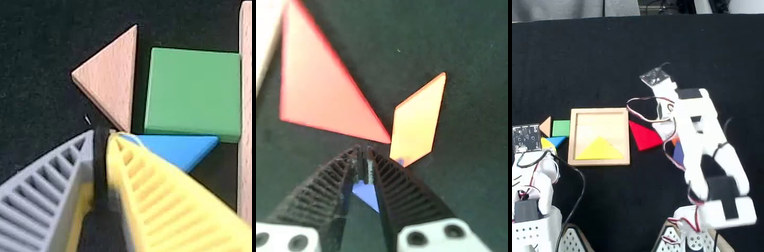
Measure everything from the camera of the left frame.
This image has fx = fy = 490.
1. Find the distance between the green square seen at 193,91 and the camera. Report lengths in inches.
approximately 7.3 in
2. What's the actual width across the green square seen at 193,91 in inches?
approximately 1.4 in
